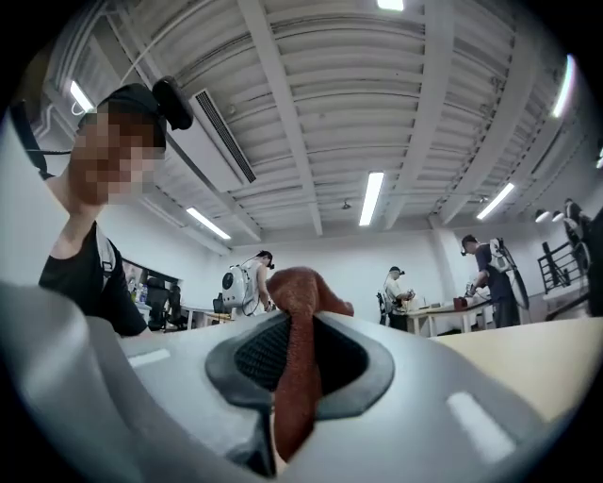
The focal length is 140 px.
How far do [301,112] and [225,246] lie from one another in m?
4.098

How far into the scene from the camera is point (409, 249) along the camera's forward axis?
298.8 cm

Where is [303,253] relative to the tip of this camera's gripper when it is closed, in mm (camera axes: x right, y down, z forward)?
(33, 243, 3534)

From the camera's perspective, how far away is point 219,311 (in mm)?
2685

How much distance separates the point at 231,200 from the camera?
9.426 feet

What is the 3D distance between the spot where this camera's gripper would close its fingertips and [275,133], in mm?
2300

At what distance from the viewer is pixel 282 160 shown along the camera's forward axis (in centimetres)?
214.2

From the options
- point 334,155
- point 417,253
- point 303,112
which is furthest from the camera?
point 417,253

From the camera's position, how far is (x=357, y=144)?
180.4 centimetres

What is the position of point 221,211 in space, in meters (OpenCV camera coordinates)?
(-1.995, -0.740, 3.192)

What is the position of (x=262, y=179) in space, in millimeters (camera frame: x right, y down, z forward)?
(-764, -1173, 2507)

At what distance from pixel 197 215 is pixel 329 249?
306.9 cm

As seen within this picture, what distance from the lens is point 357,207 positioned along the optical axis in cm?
309.0

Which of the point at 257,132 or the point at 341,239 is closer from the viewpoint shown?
the point at 257,132

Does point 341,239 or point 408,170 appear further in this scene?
point 341,239

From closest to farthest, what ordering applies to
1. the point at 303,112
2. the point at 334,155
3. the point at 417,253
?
1. the point at 303,112
2. the point at 334,155
3. the point at 417,253

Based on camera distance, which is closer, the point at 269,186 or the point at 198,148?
the point at 198,148

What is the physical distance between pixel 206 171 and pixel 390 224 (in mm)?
3928

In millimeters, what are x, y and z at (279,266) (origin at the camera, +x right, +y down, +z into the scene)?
(-615, 646, 3657)

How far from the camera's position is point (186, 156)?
170.4 centimetres

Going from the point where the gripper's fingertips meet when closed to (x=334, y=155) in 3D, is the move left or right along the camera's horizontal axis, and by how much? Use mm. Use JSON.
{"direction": "right", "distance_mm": 510}

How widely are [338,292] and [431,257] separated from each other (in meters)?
2.479

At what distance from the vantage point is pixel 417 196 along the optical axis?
2592mm

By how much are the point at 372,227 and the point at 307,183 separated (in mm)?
2180

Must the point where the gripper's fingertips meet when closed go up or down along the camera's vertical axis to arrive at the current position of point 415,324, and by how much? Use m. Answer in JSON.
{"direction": "down", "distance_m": 1.199}

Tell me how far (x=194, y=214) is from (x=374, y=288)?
4102 millimetres

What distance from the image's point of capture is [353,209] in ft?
10.440
